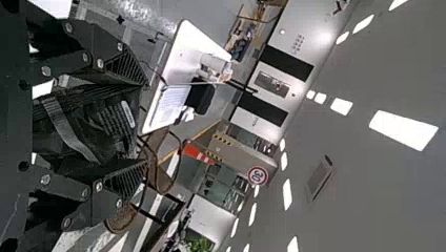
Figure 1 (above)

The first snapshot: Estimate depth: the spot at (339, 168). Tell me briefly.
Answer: Approximately 3.58 meters.
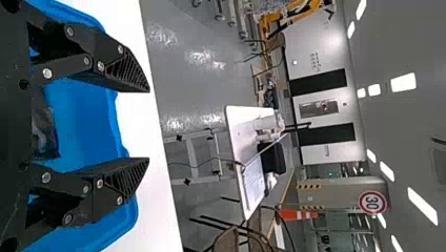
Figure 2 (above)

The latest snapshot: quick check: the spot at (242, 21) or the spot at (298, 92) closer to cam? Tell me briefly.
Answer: the spot at (242, 21)
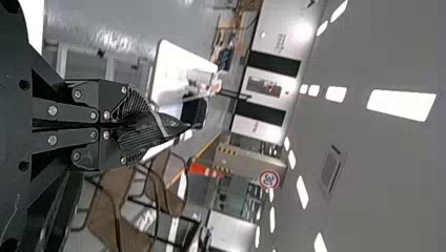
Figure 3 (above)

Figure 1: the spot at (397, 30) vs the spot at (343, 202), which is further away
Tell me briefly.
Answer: The spot at (397, 30), I'd say.
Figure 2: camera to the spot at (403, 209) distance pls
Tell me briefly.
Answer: Close to 5.47 meters.
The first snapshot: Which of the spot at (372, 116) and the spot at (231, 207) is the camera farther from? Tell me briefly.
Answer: The spot at (231, 207) is the farther one.
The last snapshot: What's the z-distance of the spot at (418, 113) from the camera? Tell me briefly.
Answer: Maybe 2.26 meters.
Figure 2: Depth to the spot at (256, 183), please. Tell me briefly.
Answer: Its depth is about 1.35 meters.
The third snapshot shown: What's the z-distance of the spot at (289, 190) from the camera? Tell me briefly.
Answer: Depth: 6.61 meters.
